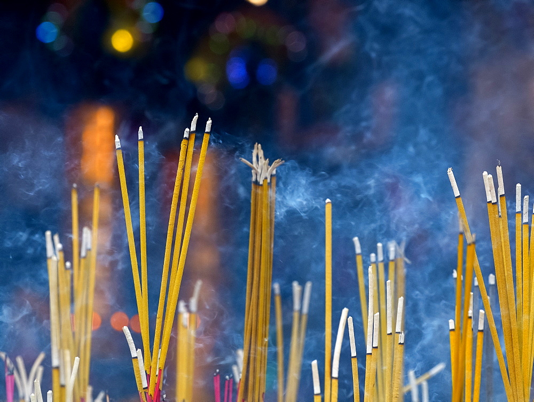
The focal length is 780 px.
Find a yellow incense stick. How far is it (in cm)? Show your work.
Position in the image: (167, 252)
Endpoints: (152, 380), (186, 128)
Size in pixels = sqrt((186 - 152)^2 + (380 - 128)^2) = 254 px
Actual size ≈ 22.9 cm
Depth = focal length * actual size / size in pixels = 780 * 22.9 / 254 = 70.3 cm
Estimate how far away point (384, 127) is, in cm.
74.9
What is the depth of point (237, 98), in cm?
76.0
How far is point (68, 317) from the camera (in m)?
0.74
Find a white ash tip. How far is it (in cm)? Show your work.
Position in the image: (306, 298)
Endpoints: (304, 314), (308, 280)
Size in pixels = sqrt((308 - 304)^2 + (314 - 280)^2) = 34 px
Actual size ≈ 3.2 cm
Depth = focal length * actual size / size in pixels = 780 * 3.2 / 34 = 73.4 cm
